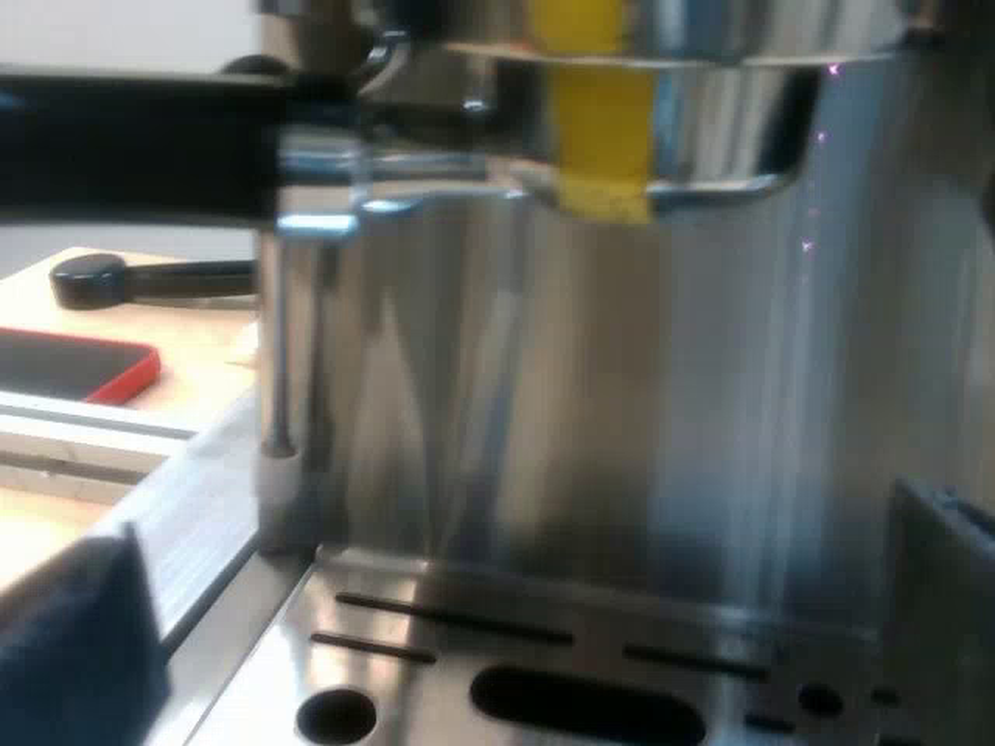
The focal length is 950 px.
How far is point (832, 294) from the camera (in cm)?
22.2
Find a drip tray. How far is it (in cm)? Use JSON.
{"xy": [384, 651], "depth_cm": 24.3}
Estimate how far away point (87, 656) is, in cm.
8.3
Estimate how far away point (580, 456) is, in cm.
25.1
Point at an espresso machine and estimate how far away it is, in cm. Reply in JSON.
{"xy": [624, 459], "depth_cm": 24.9}
